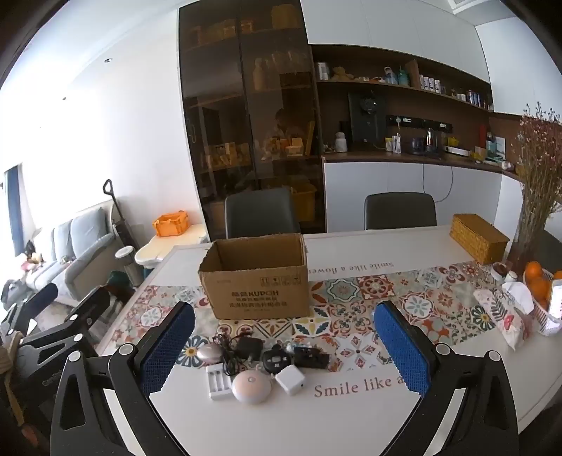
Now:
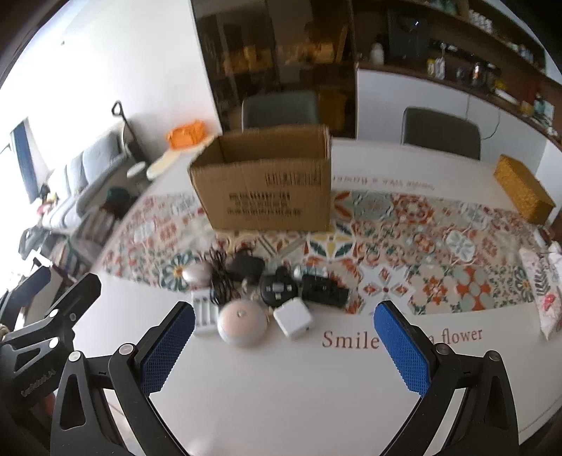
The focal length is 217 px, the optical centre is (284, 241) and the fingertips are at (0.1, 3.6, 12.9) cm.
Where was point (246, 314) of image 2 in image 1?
[255, 379]
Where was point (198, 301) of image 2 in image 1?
[212, 374]
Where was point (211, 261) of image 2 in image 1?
[220, 343]
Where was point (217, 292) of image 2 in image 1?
[228, 366]
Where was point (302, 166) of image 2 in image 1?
[286, 272]
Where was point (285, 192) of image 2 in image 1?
[275, 290]
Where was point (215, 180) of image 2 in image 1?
[221, 281]
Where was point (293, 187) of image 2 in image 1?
[281, 286]
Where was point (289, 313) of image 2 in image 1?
[287, 375]
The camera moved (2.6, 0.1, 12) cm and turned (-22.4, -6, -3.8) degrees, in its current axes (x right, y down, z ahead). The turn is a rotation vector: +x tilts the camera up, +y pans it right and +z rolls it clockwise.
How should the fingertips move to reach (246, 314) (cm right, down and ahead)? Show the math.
In image 1: (255, 379)
Lens distortion: too large to triangulate
Depth by eye ≈ 27.5 cm
Right of the camera ≈ -5.1 cm
Down from the camera ≈ 9.7 cm
Offset = (right, down, depth) − fingertips = (-5.1, 9.7, 27.5) − (0.1, 3.6, 12.9) = (-5.2, 6.1, 14.6) cm
Between the fingers? no
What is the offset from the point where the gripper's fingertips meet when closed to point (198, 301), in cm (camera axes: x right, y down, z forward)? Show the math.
In image 1: (212, 374)
Lens distortion: too large to triangulate
Depth by eye ≈ 32.3 cm
Right of the camera ≈ -14.0 cm
Down from the camera ≈ 9.7 cm
Offset = (right, down, depth) − fingertips = (-14.0, 9.7, 32.3) − (0.1, 3.6, 12.9) = (-14.1, 6.1, 19.4) cm
Between the fingers? no
